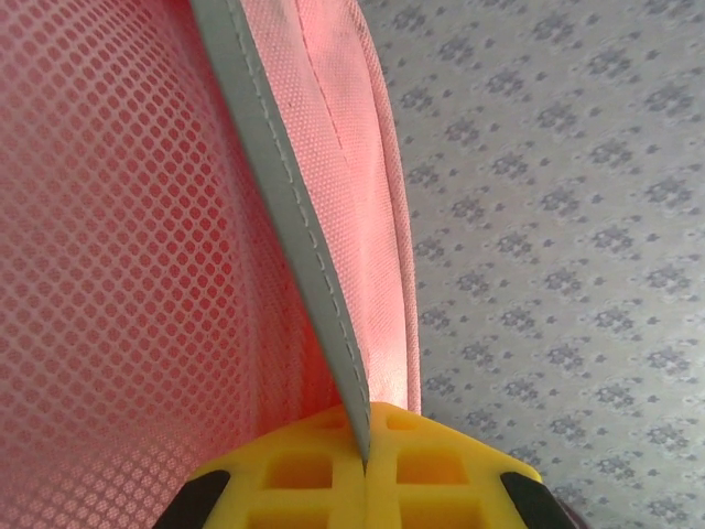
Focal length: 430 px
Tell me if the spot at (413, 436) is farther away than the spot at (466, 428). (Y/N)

N

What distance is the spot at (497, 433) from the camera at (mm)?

711

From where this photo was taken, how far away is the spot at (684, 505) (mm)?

626

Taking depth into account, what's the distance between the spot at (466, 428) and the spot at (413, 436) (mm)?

721

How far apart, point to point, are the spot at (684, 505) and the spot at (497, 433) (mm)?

271

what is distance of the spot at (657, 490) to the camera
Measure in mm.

636

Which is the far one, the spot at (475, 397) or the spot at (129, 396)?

spot at (475, 397)

